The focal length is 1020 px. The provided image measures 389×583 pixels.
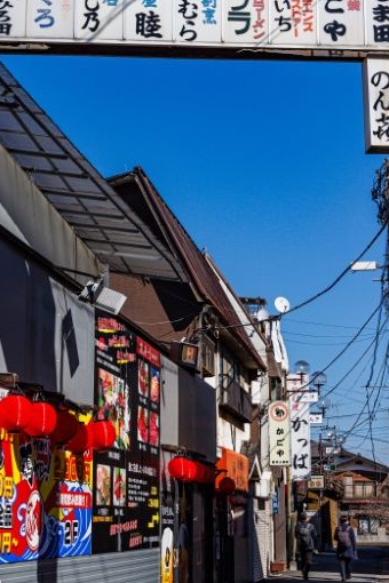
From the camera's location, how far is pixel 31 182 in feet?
46.4

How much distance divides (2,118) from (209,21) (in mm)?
4152

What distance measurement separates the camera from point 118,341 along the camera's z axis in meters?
15.0

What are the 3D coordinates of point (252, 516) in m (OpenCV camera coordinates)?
(1.90, 7.41, 33.77)

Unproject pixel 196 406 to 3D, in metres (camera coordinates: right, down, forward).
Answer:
(0.03, 2.40, 21.38)

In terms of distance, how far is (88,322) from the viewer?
1356 cm

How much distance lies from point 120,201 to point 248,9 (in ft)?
18.6

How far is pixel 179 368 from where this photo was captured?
64.7 ft

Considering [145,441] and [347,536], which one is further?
[347,536]

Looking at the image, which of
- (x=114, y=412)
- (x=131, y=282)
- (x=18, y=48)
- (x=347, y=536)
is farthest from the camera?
(x=347, y=536)

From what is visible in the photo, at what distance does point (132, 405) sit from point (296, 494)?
138 ft

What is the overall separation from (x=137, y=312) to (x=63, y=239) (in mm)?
8928

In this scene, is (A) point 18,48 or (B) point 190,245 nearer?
(A) point 18,48

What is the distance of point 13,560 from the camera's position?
999cm

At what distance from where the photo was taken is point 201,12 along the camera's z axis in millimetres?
8727

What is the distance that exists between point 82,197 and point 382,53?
6426 mm

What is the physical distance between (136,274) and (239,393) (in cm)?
1504

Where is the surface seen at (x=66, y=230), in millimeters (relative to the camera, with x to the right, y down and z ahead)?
(-1964, -942, 15742)

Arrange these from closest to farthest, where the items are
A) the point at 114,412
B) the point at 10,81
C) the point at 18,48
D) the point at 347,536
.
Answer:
the point at 18,48, the point at 10,81, the point at 114,412, the point at 347,536

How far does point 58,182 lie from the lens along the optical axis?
1398 centimetres

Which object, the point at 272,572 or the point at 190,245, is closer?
the point at 190,245

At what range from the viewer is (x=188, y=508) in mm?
20187

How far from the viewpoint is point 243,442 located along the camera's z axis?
34046mm
